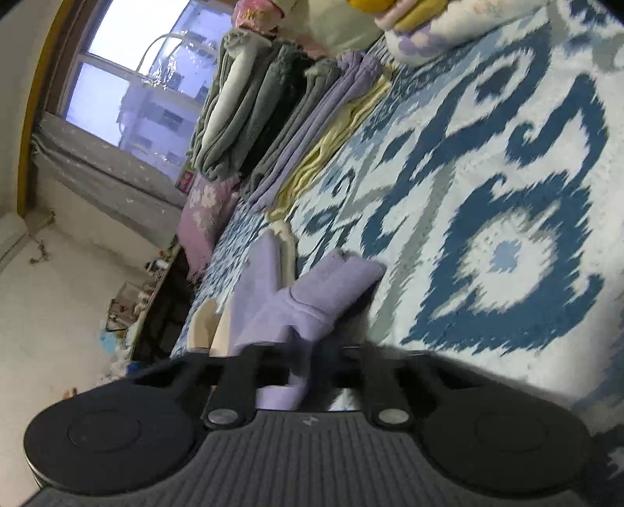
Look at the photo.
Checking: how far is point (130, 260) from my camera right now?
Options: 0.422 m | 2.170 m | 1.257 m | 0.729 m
2.170 m
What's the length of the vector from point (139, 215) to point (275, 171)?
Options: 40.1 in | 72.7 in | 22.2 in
72.7 in
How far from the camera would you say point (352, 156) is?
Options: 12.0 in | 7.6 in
12.0 in
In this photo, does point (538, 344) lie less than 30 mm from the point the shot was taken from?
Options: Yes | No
No
